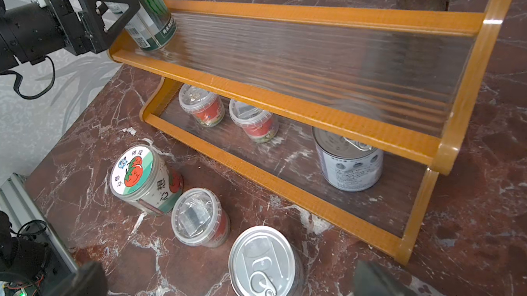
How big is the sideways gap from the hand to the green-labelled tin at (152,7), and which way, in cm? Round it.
12 left

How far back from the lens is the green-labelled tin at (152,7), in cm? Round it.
39

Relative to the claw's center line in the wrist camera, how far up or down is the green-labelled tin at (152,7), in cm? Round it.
6 up

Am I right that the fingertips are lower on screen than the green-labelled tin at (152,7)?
yes

